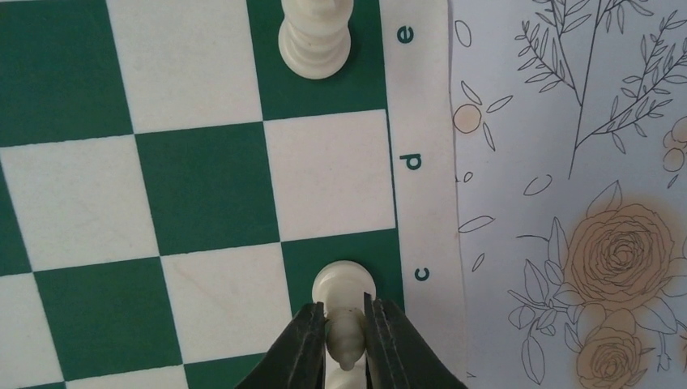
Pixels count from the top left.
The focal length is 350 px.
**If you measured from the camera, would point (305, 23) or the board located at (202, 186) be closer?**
Comparing point (305, 23) with the board located at (202, 186), the nearer to the camera is point (305, 23).

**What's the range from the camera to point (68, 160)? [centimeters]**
The range from the camera to point (68, 160) is 9.9 cm.

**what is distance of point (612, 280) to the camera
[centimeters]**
Seen from the camera, point (612, 280) lies at a depth of 12.5 cm.

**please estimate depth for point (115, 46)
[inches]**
Measured from the camera, point (115, 46) is 3.7 in away.

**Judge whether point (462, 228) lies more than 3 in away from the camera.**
Yes

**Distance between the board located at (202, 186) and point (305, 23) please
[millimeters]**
Taking depth into account, the board located at (202, 186) and point (305, 23) are 60 mm apart.

